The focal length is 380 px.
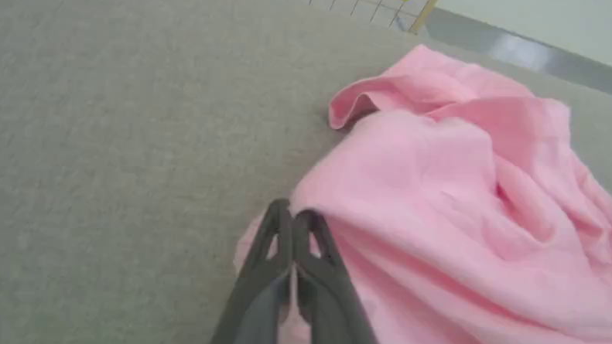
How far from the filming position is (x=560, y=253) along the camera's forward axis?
0.208 meters

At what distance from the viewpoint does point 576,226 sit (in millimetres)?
238

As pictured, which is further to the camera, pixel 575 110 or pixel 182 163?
pixel 575 110

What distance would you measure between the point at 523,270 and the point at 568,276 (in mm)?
45

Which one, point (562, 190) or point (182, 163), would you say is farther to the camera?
point (562, 190)

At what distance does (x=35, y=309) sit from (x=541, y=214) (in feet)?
0.794

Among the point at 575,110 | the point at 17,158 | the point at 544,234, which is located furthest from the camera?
the point at 575,110

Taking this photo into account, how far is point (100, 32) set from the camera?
0.761 feet

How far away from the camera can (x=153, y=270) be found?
16.3 centimetres

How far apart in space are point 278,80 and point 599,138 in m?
0.316

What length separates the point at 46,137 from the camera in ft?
0.590

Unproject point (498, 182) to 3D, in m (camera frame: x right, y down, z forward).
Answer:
(0.104, 0.005, 0.212)

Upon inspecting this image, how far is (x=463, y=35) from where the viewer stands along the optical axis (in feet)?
3.707

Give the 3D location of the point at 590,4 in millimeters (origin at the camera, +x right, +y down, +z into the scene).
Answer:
(765, -453, 1058)

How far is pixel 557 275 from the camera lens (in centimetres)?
20.4

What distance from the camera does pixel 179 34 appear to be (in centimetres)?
25.4

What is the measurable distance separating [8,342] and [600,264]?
1.029 feet

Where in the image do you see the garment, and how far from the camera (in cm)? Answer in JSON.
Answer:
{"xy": [483, 228], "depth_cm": 18.0}
